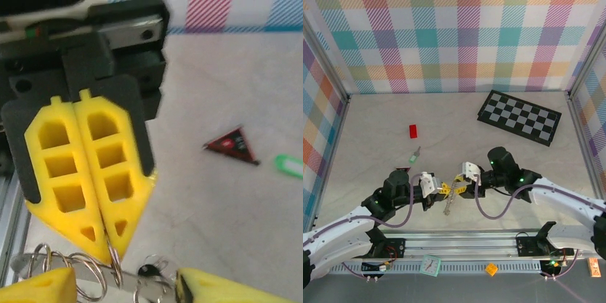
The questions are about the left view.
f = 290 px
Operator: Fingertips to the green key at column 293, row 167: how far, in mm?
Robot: 319
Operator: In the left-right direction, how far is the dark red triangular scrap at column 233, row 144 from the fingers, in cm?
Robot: right: 13.8
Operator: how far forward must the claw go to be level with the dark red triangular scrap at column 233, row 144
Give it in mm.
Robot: 272
